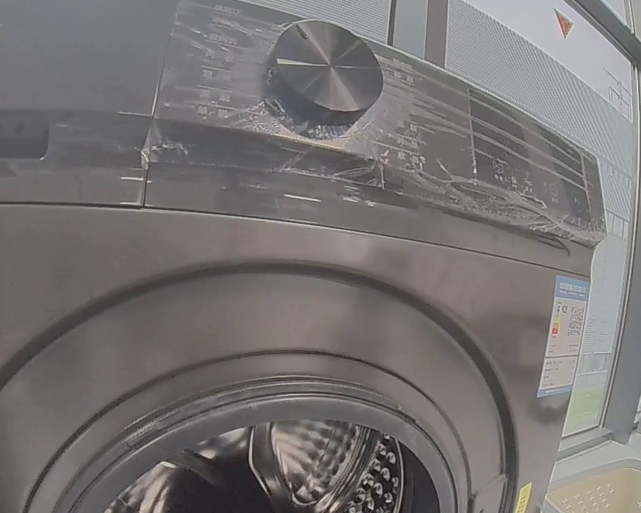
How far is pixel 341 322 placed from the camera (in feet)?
0.716

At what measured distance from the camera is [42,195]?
0.502 ft

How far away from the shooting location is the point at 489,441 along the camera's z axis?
0.268m

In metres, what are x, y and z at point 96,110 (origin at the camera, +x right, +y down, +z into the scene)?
(-0.098, -0.067, 0.154)

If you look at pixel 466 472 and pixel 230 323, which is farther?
pixel 466 472

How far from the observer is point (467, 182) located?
0.231m

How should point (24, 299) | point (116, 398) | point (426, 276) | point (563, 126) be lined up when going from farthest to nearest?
1. point (563, 126)
2. point (426, 276)
3. point (116, 398)
4. point (24, 299)

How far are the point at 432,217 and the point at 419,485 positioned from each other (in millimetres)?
221

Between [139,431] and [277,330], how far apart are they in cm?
9.1

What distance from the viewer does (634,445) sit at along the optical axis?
1317 mm

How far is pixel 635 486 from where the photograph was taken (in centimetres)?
56.1

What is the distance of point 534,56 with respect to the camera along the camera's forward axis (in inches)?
47.95

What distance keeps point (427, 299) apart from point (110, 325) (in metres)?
0.181

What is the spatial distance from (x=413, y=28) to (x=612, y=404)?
1816 mm

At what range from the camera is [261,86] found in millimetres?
186

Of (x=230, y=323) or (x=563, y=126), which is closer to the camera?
(x=230, y=323)

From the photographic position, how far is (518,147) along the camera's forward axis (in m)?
0.262

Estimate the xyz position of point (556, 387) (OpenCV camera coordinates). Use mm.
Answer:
(218, 114, 292)

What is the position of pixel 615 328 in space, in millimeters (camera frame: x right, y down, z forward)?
(1424, 291, 1479)

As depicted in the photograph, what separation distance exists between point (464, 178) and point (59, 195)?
221mm

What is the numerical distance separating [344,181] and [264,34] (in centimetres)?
9.1

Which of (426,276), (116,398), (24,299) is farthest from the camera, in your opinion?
(426,276)

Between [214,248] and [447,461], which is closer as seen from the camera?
[214,248]
